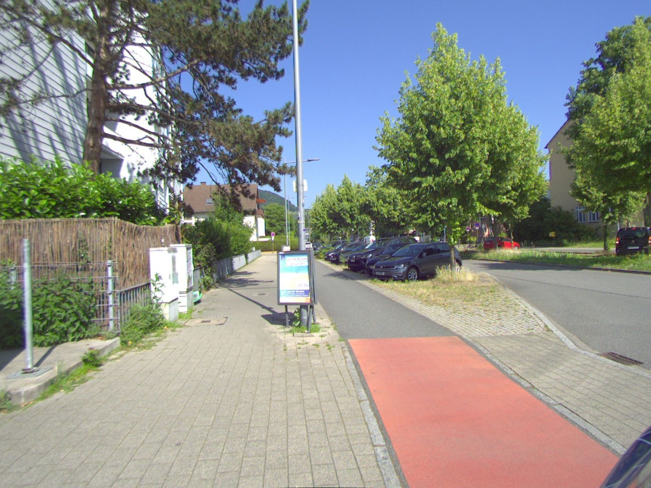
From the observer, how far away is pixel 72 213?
650 centimetres

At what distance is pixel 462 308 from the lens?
887cm

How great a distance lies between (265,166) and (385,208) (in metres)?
12.9

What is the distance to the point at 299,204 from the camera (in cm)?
702

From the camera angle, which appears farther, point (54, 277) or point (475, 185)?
point (475, 185)

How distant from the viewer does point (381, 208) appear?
2388cm

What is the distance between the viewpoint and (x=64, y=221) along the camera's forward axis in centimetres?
613

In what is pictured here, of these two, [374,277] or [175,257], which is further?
[374,277]

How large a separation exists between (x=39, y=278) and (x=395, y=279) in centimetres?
1143

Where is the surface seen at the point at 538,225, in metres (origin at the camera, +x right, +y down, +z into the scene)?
(24.41, -2.09, 46.10)

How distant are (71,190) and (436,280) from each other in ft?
36.2

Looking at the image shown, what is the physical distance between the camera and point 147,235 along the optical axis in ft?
25.0

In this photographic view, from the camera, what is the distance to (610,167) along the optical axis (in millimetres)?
15813

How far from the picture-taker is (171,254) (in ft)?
25.1

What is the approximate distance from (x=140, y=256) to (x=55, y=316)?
1.78 m

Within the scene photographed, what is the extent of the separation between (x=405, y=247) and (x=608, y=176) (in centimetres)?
799

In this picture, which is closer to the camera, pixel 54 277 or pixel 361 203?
pixel 54 277

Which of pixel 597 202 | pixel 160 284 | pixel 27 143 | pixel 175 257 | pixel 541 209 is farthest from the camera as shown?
pixel 541 209

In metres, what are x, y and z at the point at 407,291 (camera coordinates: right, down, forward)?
(2.41, 1.34, 11.83)

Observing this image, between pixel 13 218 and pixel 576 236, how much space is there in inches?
1849

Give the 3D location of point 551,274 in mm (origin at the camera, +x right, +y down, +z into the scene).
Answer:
(8435, 1086, 15066)

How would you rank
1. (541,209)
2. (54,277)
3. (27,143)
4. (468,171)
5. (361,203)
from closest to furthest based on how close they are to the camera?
(54,277)
(468,171)
(27,143)
(361,203)
(541,209)

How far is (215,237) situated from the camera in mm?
19087
